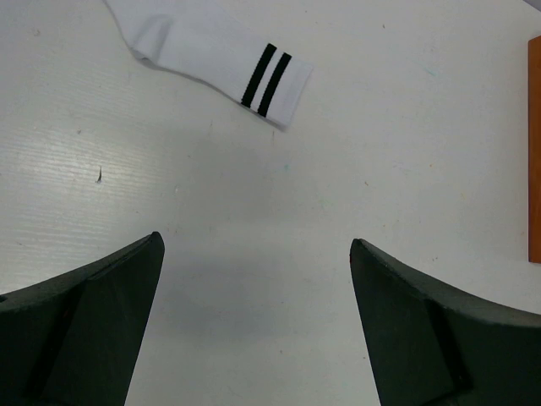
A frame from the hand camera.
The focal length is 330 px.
1. If a vertical crop line were drawn between the white ribbed fabric sock at (188, 37) and the striped cuff, which side, left or right, should you keep to retain the white ribbed fabric sock at (188, 37)? Format: JSON
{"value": "left"}
2. If a cursor that belongs on the white ribbed fabric sock at (188, 37) sat on the striped cuff instead, which way would it be off, left or right? Format: JSON
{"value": "right"}
